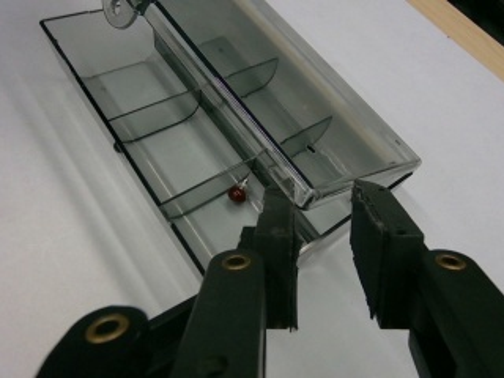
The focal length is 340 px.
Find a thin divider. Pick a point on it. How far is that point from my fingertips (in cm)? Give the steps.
Where the fingertips would meet: at (322, 208), depth ≈ 11.2 cm
Thin divider: at (155, 117), depth ≈ 20.8 cm
Forward = object depth - fingertip depth = 20.8 - 11.2 = 9.6 cm
Right of the fingertips ≈ -9.4 cm
Down from the fingertips ≈ -5.0 cm
Straight-line distance = √(forward² + right² + down²) = √(9.6² + (-9.4)² + (-5.0)²) = 14.3 cm
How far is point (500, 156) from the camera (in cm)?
27.8
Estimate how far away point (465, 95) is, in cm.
30.8
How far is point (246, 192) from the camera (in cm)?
20.7
